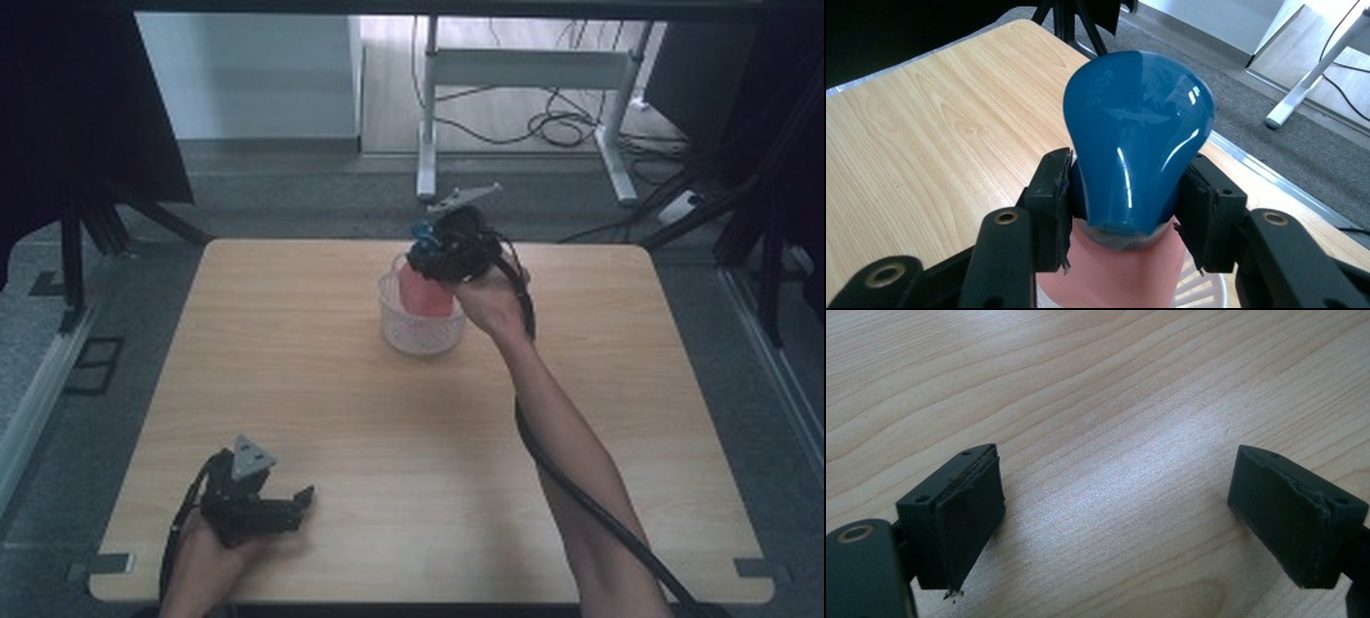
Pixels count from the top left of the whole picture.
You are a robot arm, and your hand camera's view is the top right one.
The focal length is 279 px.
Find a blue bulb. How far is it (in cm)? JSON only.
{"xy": [1138, 145], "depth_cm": 7.2}
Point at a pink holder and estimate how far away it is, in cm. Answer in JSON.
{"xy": [1115, 272], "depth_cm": 8.7}
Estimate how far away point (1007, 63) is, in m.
0.402
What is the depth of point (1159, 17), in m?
1.574
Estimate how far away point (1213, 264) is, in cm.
7.7
